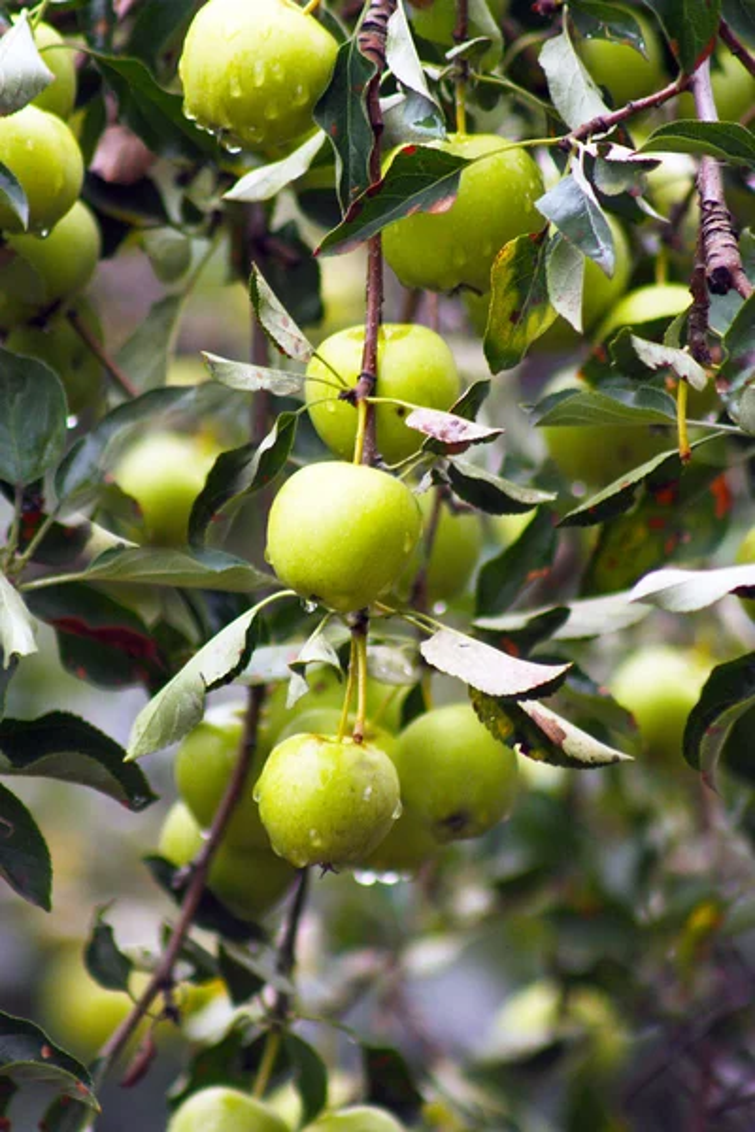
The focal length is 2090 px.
Seen from the camera, the leaf with serrated edge located at (489, 666) lies at a depth of 70.2 centimetres.
The thin twig located at (193, 891) is more remote from the camera than the green leaf located at (348, 119) by 17.0 centimetres.
The photo places the apple stem located at (682, 419) at a depth of 74.6 centimetres.
From the viewpoint of this photo, the green apple located at (469, 217) is 77.0 centimetres away.
